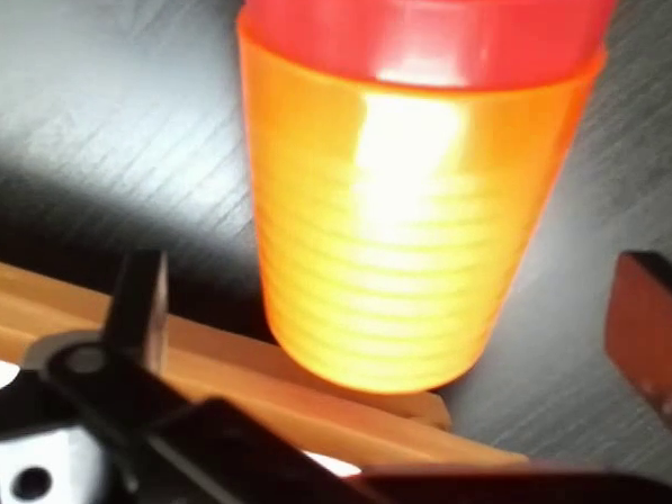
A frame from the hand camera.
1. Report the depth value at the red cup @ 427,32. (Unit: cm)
Looks like 14.3 cm.
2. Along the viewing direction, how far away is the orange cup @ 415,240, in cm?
That's 16.8 cm.
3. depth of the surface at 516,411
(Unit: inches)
11.1 in from the camera.
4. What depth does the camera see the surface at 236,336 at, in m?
The depth is 0.244 m.
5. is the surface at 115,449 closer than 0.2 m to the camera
Yes.
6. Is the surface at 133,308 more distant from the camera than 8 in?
No.
